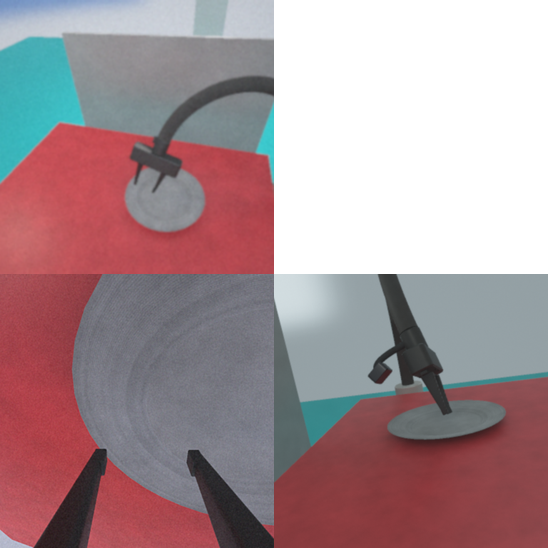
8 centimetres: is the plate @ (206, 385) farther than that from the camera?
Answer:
yes
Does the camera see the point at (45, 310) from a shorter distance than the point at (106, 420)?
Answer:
yes
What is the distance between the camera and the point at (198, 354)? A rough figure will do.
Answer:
That's 13 centimetres.
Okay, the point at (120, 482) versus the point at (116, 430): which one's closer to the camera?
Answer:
The point at (116, 430), it seems.
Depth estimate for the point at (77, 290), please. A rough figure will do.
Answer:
It's roughly 13 centimetres from the lens.
